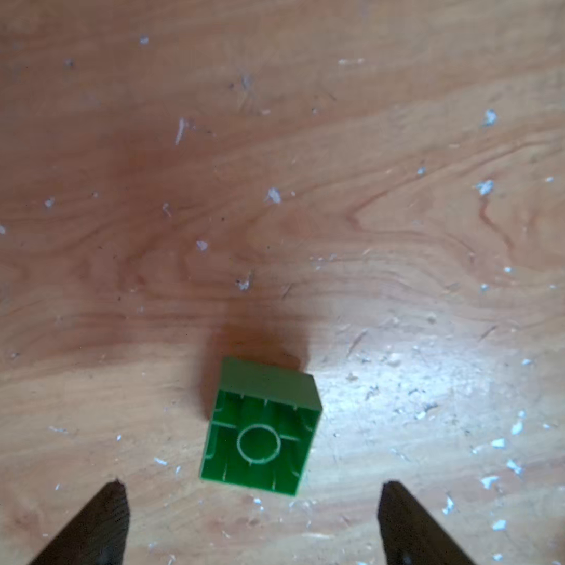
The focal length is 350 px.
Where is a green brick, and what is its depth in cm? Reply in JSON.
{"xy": [268, 405], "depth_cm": 10.8}
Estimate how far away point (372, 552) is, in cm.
14.9
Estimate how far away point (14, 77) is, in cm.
9.9
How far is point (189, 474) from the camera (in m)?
0.138
